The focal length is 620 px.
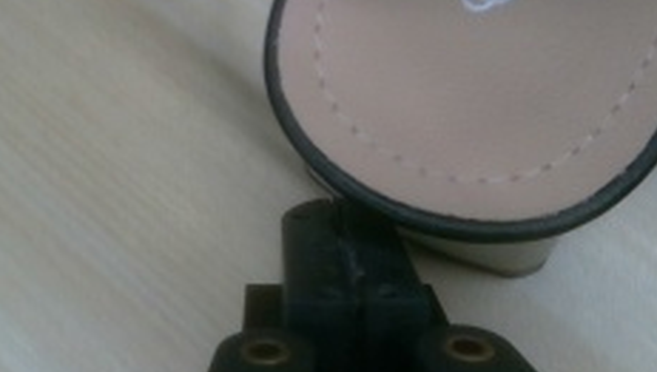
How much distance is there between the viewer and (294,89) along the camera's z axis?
0.107m

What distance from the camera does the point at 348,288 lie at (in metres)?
0.081

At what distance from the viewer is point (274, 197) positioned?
0.430 ft

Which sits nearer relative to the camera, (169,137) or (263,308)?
(263,308)

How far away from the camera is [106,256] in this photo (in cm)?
13.1

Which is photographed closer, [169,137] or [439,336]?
[439,336]

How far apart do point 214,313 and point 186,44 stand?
0.061m

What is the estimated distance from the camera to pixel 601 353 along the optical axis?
119 mm

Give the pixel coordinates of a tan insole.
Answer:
[513, 35]

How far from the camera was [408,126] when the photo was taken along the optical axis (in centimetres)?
10.8

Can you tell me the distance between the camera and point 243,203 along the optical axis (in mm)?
131

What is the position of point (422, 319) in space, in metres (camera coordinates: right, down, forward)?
(0.011, 0.017, 0.078)

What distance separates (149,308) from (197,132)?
0.040 metres

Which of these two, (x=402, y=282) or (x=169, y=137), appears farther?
(x=169, y=137)

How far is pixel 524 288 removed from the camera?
4.85 inches

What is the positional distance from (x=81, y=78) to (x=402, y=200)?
9.1cm

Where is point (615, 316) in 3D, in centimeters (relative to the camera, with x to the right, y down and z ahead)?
(5.4, 2.5, 12.1)
